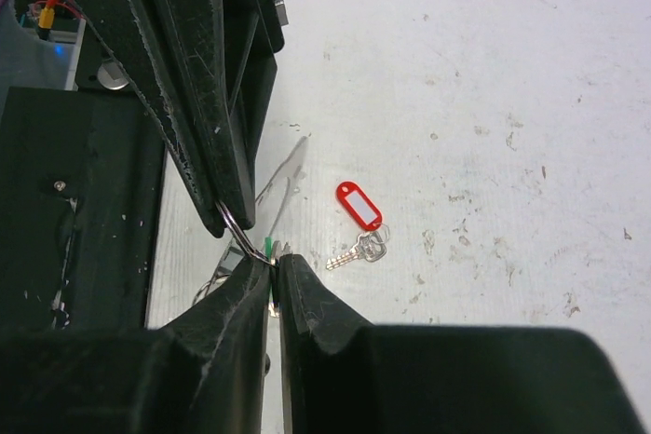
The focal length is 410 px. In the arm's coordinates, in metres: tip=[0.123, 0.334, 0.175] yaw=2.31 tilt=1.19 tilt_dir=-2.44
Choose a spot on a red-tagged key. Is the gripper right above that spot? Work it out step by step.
Red-tagged key: at (354, 199)
Going straight down, the gripper lands at: (254, 305)
Offset right in the image ≈ 0.084 m
Offset up in the image ≈ 0.089 m
Image right, in the arm's axes = (cos(yaw), sin(yaw)) = (cos(2.31), sin(2.31)) = (-0.674, 0.739)
Image up, in the arm's axes = (-sin(yaw), cos(yaw)) = (-0.739, -0.674)
Move = offset right · image right + offset up · image up = 0.084 · (-0.674, 0.739) + 0.089 · (-0.739, -0.674) = (-0.122, 0.002) m
Target = tip + move = (0.123, 0.334) + (-0.122, 0.002) = (0.001, 0.336) m
Length of the move = √((-0.122)² + 0.002²) = 0.122 m
Lined up (within 0.02 m)? 0.122 ≥ 0.02, so no
